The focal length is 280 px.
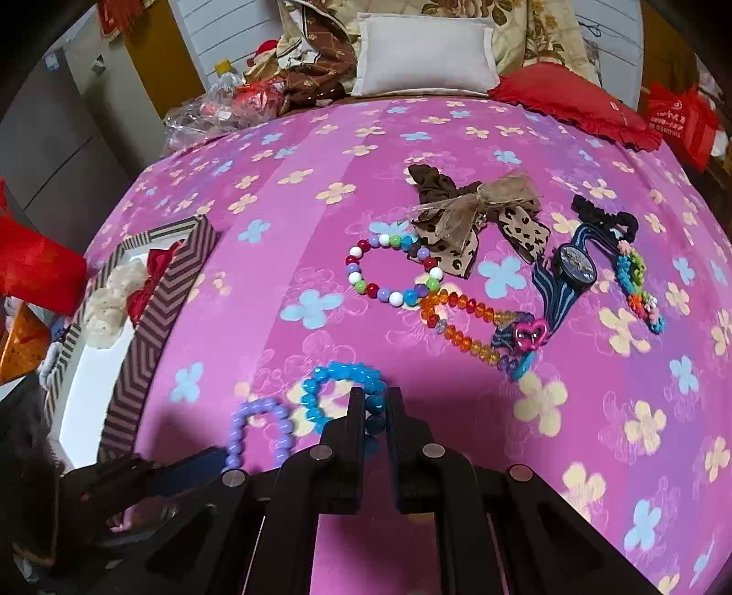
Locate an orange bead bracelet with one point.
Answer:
(467, 325)

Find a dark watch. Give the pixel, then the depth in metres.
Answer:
(574, 266), 0.163 metres

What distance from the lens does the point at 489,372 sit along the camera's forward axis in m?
0.153

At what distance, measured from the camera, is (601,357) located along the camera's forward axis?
13.9cm

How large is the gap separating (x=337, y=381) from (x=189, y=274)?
0.193 m

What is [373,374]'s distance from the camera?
163 millimetres

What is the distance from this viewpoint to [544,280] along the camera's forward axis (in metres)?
0.164

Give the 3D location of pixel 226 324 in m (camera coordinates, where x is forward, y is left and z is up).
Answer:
(0.208, 0.115, 0.000)

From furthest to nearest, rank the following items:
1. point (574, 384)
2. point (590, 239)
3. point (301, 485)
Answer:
point (590, 239), point (574, 384), point (301, 485)

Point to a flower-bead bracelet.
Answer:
(638,293)

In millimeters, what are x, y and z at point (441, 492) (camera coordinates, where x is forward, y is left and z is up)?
(64, -19, -45)

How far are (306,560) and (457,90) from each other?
841 millimetres

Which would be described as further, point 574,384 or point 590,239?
point 590,239

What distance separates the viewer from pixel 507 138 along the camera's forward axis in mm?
296

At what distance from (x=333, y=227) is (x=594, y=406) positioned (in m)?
0.247

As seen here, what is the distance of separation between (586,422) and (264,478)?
0.556ft

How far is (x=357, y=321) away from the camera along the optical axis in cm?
18.7

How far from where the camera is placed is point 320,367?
0.173 m

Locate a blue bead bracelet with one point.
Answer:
(341, 389)

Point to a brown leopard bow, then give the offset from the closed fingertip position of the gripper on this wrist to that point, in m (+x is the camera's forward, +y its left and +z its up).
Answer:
[476, 215], offset (0.065, -0.082, 0.120)

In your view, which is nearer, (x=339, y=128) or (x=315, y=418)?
(x=315, y=418)

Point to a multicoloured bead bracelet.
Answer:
(389, 270)

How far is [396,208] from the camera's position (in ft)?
0.790
